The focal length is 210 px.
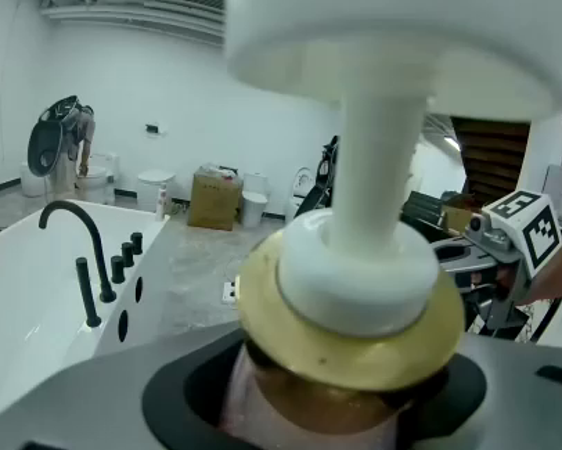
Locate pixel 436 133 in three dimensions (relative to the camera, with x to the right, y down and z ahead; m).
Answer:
(3.468, -2.100, 3.685)

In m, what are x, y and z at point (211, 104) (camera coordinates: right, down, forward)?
(-1.077, -1.764, 2.819)

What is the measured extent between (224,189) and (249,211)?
556mm

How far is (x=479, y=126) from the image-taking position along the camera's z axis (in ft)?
6.981

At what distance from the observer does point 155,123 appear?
2.719 m

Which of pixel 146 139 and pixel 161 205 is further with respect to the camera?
pixel 146 139

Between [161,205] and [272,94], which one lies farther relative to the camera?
[272,94]

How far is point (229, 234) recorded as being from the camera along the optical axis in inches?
103.16

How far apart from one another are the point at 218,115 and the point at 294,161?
1.410 m

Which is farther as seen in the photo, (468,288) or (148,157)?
(148,157)

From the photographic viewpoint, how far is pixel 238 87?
2.821 metres

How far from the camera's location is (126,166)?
2.813 metres

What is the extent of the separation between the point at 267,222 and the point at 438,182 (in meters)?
4.626

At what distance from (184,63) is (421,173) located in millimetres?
5280

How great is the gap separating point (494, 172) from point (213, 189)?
434.7 centimetres

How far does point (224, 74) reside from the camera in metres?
2.692

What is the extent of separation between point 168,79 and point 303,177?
260.4cm

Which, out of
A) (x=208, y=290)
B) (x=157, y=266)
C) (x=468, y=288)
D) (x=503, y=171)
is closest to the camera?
(x=468, y=288)

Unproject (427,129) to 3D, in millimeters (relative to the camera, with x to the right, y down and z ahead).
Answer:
(3275, -2213, 3785)

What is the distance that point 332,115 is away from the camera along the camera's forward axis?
3315 mm

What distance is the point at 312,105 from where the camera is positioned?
317.4 centimetres

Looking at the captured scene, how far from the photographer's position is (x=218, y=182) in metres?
2.472

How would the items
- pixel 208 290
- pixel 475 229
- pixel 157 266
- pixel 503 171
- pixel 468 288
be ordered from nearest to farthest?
pixel 468 288
pixel 475 229
pixel 157 266
pixel 208 290
pixel 503 171
